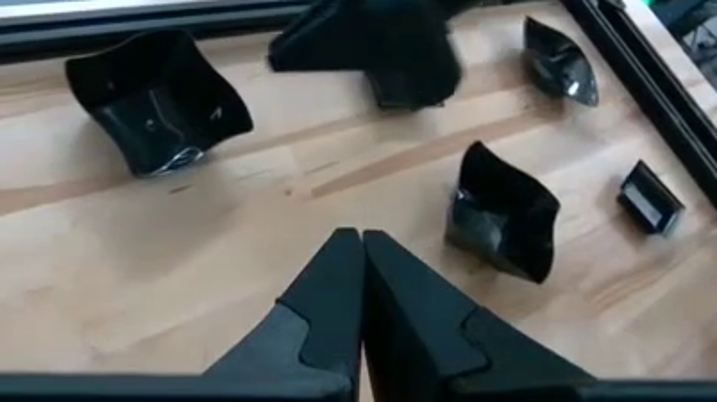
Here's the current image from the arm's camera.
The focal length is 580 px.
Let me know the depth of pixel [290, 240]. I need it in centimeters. Depth: 37.1 centimeters.
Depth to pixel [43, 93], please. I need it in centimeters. The camera is 33.2 centimeters from pixel [43, 93].
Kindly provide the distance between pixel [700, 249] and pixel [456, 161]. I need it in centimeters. About 28.2 centimeters.
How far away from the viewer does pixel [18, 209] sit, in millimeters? About 298 millimeters from the camera.
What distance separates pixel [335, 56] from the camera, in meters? That's 0.329 meters.
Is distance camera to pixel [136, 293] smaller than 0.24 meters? no
